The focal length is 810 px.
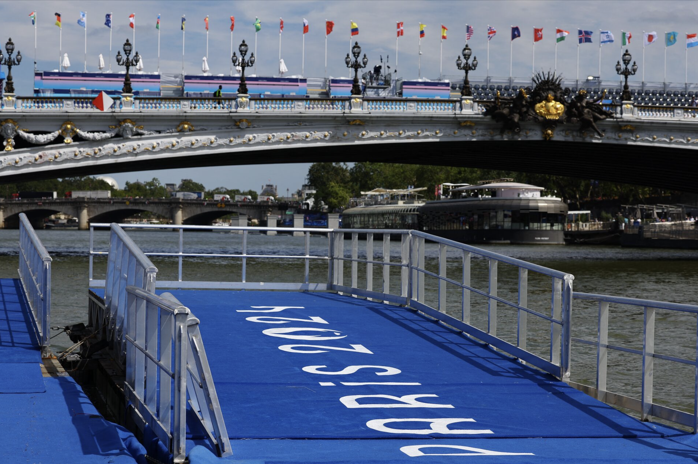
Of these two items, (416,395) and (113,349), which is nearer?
(416,395)

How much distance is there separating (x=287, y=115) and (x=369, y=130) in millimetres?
4519

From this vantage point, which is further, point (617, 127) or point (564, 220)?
point (564, 220)

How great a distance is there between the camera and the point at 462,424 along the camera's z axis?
693cm

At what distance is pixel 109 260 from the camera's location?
10.2 m

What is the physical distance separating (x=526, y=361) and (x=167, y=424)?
15.5ft

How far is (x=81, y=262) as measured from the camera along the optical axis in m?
41.6

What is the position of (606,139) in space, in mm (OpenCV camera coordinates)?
(14422, -5152, 45406)

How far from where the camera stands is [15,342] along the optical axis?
31.9 feet

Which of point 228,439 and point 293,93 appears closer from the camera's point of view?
point 228,439

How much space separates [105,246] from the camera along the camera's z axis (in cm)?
6269

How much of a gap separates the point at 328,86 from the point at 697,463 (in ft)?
237

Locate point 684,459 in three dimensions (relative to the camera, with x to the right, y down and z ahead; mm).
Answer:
(2610, 1766, 6309)

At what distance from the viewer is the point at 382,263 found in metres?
13.5

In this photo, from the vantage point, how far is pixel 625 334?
18750 mm

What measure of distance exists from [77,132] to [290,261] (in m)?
14.0

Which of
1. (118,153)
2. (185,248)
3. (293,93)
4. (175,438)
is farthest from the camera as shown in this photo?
(293,93)

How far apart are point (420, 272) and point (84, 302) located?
1442 cm

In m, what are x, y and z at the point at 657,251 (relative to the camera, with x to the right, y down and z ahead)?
(24.82, 1.53, 65.19)

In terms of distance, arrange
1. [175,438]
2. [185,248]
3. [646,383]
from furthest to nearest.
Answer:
1. [185,248]
2. [646,383]
3. [175,438]

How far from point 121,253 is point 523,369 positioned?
4697 mm

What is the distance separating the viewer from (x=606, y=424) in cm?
720

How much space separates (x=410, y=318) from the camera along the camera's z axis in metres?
12.0
